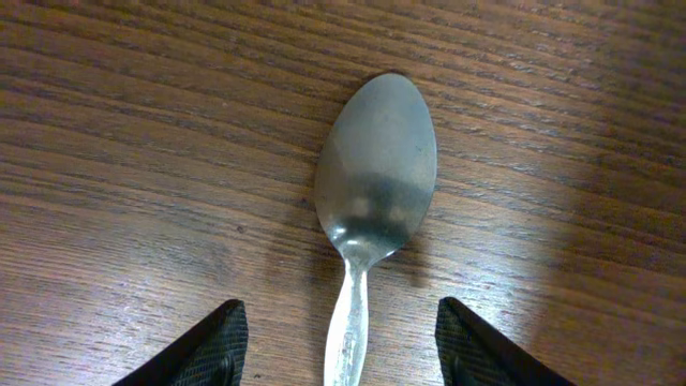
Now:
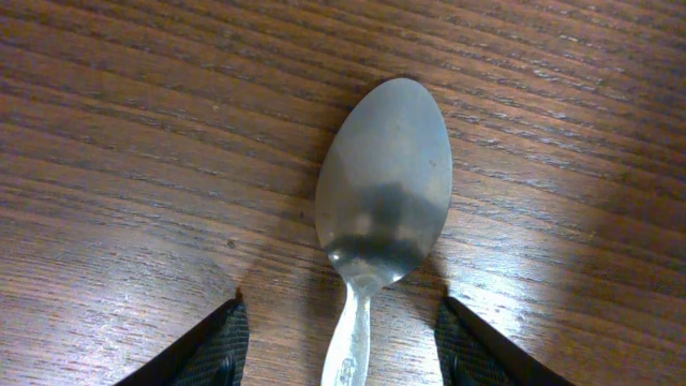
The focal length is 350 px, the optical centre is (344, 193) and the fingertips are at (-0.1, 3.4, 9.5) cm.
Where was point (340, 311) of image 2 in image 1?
[339, 290]
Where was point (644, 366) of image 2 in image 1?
[628, 338]
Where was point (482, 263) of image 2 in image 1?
[471, 242]
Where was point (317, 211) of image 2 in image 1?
[317, 197]
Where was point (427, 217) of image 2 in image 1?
[416, 197]
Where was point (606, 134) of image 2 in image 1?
[579, 119]
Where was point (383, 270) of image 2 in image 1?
[378, 250]
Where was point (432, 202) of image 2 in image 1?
[420, 184]
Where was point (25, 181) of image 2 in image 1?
[55, 175]
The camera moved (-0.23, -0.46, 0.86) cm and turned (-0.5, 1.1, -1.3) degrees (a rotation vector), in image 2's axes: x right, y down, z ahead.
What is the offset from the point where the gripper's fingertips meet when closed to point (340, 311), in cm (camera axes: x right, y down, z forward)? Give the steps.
In image 1: (339, 290)
Lens distortion: small
With the camera's turn undone = (339, 290) rotated by (0.5, -1.1, 1.3) degrees = (330, 287)
Parallax in y = 287 − 311 = -24 px
Pixels from centre = 287 − 193 = 94 px
Depth = (focal length × move down − pixels from centre × move ahead) / parallax = (350 × (-0.46) − 94 × 0.86) / (-24) = (-161 − 80.84) / (-24) = -241.84 / (-24) = 10.1 cm
Right of the camera = (x − centre x) × depth / focal length = (340 − 344) × 10.1 / 350 = -0.1 cm
Down from the camera = (y − centre y) × depth / focal length = (311 − 193) × 10.1 / 350 = 3.4 cm
From the fingertips = (right, down, depth) − fingertips = (-0.1, 3.4, 10.1) − (-0.1, 3.4, 9.5) = (0.0, 0.0, 0.6) cm
If I closed now, would that point be between the fingertips? yes
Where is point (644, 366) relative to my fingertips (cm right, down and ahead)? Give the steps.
In image 1: (628, 338)
Lens distortion: small
With the camera's turn undone = (628, 338) rotated by (0.5, -1.1, 1.3) degrees = (613, 338)
Parallax in x = 613 − 644 = -31 px
Pixels from centre = 613 − 344 = 269 px
Depth = (focal length × move right − pixels from centre × move ahead) / parallax = (350 × (-0.23) − 269 × 0.86) / (-31) = (-80.5 − 231.34) / (-31) = -311.84 / (-31) = 10.1 cm
Right of the camera = (x − centre x) × depth / focal length = (644 − 344) × 10.1 / 350 = 8.7 cm
Down from the camera = (y − centre y) × depth / focal length = (366 − 193) × 10.1 / 350 = 5.0 cm
From the fingertips = (right, down, depth) − fingertips = (8.7, 5.0, 10.1) − (-0.1, 3.4, 9.5) = (8.8, 1.6, 0.6) cm
If I closed now, would that point be between the fingertips? no
